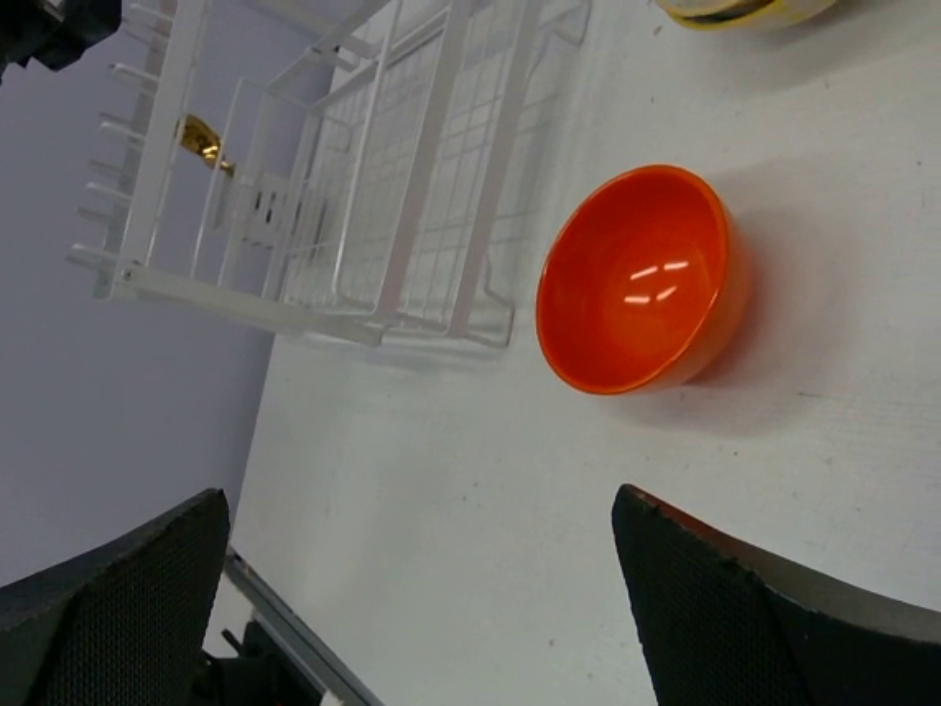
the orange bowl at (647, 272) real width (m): 0.108
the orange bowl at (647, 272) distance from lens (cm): 33.2
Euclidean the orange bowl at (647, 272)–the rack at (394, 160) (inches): 16.1
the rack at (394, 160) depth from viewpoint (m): 0.666
